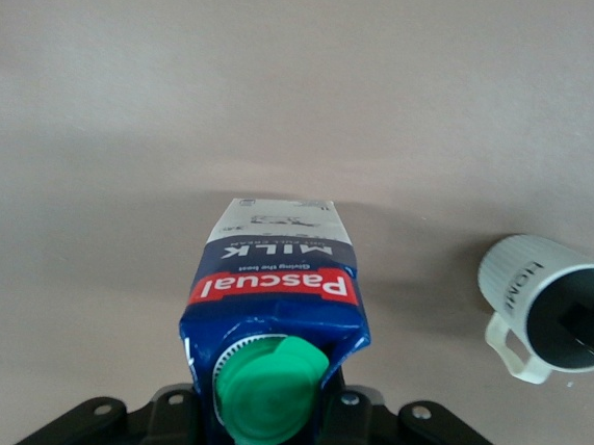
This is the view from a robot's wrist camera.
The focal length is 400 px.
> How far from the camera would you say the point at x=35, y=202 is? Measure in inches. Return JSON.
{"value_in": 15.3}
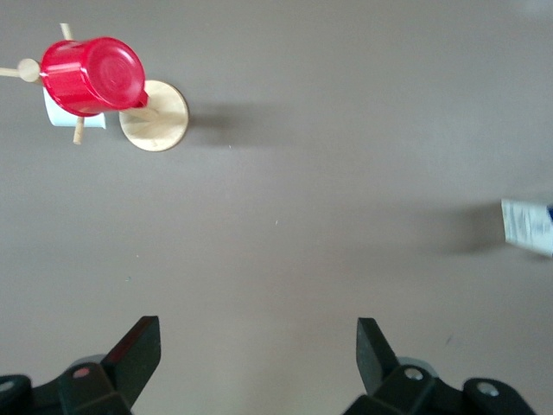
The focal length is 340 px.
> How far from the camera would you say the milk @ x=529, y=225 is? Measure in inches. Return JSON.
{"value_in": 20.6}
